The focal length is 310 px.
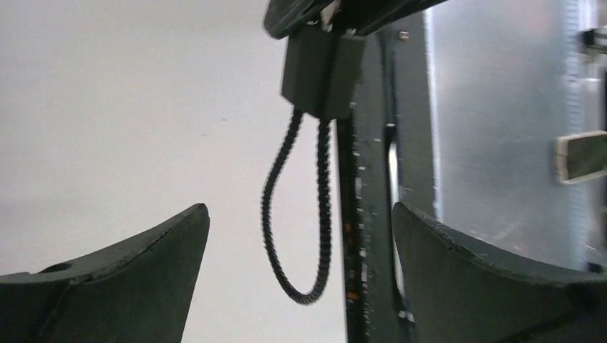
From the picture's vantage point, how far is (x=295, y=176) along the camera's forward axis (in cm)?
31.1

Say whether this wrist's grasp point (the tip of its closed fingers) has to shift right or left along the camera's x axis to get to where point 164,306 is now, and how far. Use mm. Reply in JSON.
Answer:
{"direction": "left", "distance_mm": 43}

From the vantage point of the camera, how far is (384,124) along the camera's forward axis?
14.01 inches

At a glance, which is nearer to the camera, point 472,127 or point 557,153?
point 472,127

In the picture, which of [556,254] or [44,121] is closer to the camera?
[44,121]

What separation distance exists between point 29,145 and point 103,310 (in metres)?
0.219

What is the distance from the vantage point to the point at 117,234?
24.2 centimetres

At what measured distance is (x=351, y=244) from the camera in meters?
0.346

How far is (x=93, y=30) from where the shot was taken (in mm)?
233

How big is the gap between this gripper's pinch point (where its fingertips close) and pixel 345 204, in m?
0.198

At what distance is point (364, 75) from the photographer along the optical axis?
1.124 ft

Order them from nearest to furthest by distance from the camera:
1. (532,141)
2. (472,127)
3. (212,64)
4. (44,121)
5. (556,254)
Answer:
(44,121) < (212,64) < (472,127) < (532,141) < (556,254)

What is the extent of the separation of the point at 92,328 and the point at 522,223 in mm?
569

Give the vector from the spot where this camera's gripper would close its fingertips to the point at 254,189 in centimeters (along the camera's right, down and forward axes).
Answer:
(-4.6, -0.1, 14.3)

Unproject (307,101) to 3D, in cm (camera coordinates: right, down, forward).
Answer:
(0.1, -2.7, 11.6)

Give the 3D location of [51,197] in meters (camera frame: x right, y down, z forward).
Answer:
(-0.186, 0.019, 0.224)

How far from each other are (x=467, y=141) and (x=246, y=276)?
1.105 ft

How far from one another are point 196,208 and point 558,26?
67.2cm

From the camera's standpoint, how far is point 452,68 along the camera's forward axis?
405mm

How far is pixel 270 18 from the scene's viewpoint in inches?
4.84

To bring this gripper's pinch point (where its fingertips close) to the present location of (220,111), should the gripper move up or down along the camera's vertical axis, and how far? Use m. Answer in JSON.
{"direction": "up", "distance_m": 0.072}

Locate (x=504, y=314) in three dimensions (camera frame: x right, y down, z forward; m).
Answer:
(0.042, 0.030, 0.064)

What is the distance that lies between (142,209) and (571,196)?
679 mm

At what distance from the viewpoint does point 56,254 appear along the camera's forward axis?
0.226 m

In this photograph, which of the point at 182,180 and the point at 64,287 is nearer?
the point at 64,287

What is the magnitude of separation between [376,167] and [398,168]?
0.032 m

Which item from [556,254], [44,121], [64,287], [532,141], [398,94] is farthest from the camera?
[556,254]
